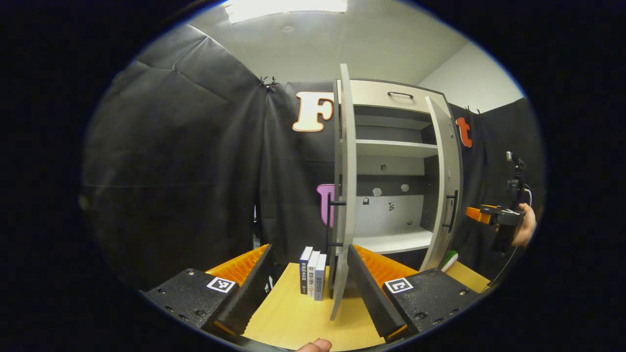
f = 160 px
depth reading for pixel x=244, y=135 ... 67 centimeters.
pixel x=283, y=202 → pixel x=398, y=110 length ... 78 centimeters.
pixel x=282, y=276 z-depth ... 74 centimeters.
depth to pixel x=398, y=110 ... 49 centimeters.
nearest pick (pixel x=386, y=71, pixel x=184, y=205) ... Pixel x=184, y=205.
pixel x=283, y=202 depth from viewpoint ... 88 centimeters.
